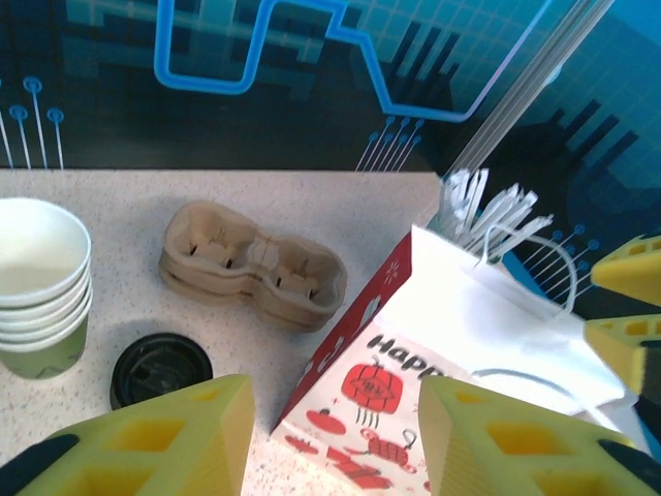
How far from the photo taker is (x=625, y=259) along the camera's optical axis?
25.9 cm

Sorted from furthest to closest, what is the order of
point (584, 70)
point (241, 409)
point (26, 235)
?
point (584, 70), point (26, 235), point (241, 409)

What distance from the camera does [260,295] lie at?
45.3 cm

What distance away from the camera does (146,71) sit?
0.499m

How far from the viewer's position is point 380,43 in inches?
23.78

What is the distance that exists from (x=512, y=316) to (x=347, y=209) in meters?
0.442

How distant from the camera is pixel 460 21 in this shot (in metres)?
0.626

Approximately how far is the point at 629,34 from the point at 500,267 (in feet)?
1.433

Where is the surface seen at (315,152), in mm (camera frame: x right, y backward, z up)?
(-27, -728, 172)

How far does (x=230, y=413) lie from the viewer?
0.076 m

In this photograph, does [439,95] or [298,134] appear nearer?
[298,134]

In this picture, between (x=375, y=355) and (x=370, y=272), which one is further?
(x=370, y=272)

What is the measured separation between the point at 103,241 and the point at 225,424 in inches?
20.15

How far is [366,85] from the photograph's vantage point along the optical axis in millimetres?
655

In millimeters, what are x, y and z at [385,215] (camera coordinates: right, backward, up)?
(104, -761, 60)

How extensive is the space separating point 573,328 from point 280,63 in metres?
0.485

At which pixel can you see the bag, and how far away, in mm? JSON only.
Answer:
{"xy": [413, 362], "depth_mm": 261}

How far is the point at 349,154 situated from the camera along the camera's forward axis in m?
0.771
